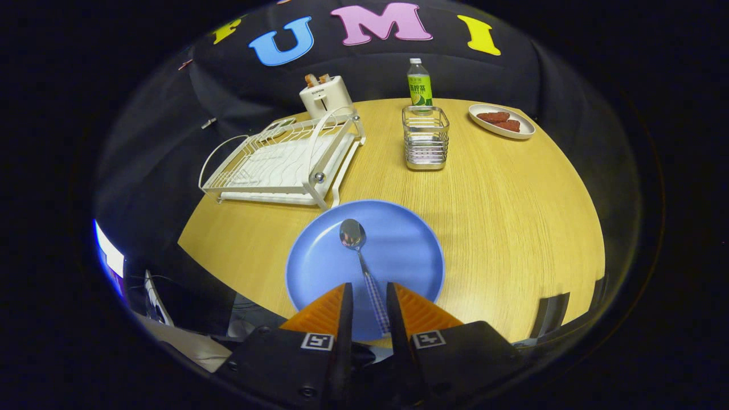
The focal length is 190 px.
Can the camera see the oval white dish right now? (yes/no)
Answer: Yes.
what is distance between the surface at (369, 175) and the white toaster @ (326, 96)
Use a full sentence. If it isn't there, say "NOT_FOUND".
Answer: The surface at (369, 175) and the white toaster @ (326, 96) sit about 31.1 centimeters from each other.
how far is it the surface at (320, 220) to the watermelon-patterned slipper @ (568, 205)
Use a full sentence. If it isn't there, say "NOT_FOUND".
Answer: NOT_FOUND
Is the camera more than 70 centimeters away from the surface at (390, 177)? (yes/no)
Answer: No.
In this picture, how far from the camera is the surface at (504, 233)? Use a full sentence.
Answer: The surface at (504, 233) is at a depth of 21.2 centimeters.
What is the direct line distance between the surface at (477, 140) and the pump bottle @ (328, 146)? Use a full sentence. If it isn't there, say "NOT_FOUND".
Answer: NOT_FOUND
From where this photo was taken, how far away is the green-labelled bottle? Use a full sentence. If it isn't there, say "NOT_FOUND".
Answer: Along the camera's viewing axis, the green-labelled bottle is 35.6 centimeters out.
